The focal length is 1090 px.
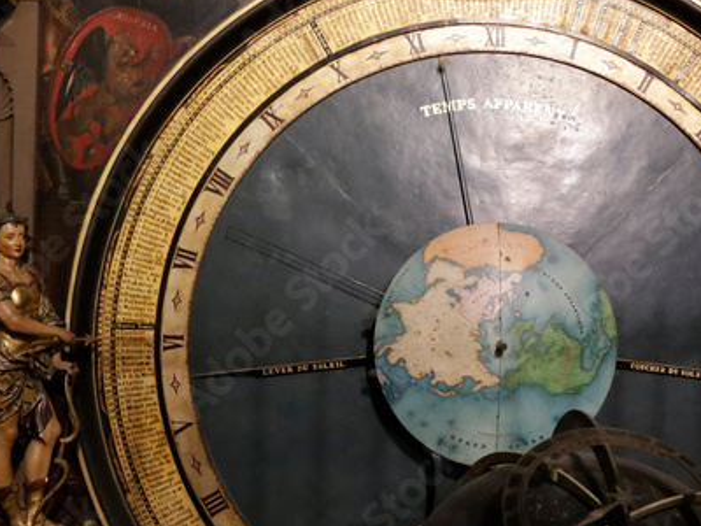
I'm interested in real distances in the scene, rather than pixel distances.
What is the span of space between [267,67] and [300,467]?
166 centimetres

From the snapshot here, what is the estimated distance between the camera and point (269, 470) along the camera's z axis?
4492mm

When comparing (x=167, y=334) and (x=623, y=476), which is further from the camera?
(x=167, y=334)

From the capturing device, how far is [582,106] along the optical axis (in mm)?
4638

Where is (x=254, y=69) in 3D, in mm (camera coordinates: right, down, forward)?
(-387, -797, 4616)

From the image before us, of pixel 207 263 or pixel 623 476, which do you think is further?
pixel 207 263

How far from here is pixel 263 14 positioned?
4.62 m

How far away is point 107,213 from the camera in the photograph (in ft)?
14.9

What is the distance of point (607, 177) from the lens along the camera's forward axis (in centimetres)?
462

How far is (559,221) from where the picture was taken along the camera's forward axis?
182 inches

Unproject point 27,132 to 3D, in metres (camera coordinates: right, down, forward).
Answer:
(-1.28, -0.51, 4.51)

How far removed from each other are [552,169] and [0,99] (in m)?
2.26

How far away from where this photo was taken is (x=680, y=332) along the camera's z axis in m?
4.57

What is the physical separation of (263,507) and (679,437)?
1770mm

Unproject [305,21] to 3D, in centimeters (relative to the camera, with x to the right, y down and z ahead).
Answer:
(-18, -100, 464)

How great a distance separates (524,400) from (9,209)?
219cm

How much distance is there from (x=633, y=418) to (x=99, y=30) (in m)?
2.72

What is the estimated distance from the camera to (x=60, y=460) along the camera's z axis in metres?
4.39

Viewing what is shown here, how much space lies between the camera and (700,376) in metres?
4.54

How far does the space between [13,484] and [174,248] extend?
1.11 metres

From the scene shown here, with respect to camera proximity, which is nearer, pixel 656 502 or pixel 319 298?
pixel 656 502
